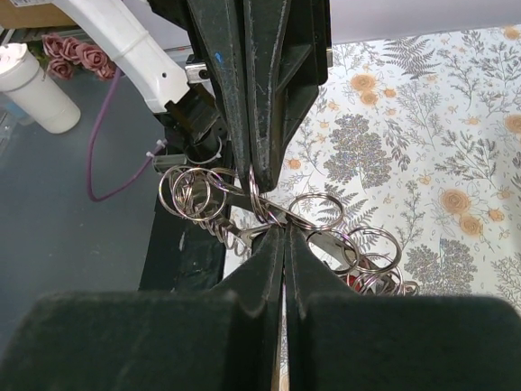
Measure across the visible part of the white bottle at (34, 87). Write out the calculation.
Real span ~ 7.3 cm
Edge pixels: (16, 103), (48, 76)
Span in the image = sqrt((48 - 16)**2 + (103 - 76)**2) = 42 px
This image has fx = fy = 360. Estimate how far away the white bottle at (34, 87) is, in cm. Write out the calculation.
Distance = focal length * real span / span in the image = 360 * 7.3 / 42 = 62.6 cm
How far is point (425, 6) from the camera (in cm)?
71.5
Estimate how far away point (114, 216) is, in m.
0.59
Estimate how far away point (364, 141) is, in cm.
59.0
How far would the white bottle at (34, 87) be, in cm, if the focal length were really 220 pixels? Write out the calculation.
Distance = focal length * real span / span in the image = 220 * 7.3 / 42 = 38.2 cm
